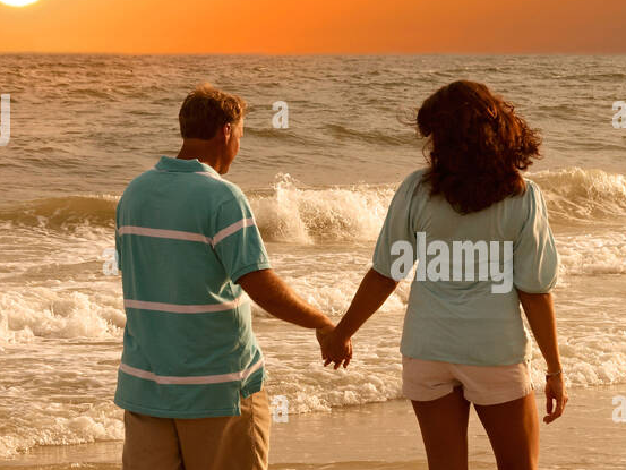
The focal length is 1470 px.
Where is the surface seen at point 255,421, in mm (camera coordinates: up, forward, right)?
(-597, 4719, -184)

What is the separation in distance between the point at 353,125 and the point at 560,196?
9.63 meters

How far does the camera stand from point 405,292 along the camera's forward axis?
44.5 ft

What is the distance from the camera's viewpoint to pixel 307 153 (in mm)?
28451

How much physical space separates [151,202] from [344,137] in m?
26.2

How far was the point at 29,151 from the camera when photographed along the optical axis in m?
28.3

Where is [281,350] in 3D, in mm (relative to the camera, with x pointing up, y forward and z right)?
(-797, 10201, -218)

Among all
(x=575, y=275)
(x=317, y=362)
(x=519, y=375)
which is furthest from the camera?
(x=575, y=275)

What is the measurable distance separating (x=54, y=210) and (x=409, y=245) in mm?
16814

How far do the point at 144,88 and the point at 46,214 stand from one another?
23.9 metres

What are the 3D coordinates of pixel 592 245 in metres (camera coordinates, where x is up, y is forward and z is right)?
(-0.12, 17.46, 3.34)

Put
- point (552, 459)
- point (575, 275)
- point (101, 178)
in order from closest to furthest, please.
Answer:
point (552, 459)
point (575, 275)
point (101, 178)

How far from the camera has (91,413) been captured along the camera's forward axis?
8.16 meters

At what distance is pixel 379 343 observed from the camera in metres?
10.4

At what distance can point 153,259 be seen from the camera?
15.0ft

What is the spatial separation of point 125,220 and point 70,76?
155 ft

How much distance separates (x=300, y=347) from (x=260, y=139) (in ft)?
63.8

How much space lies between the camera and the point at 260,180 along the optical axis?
82.3ft

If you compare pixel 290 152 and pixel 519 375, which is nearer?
pixel 519 375

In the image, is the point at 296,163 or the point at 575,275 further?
the point at 296,163

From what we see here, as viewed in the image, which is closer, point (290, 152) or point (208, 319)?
point (208, 319)

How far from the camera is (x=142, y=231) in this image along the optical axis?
456 cm

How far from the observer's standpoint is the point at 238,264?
4.50m
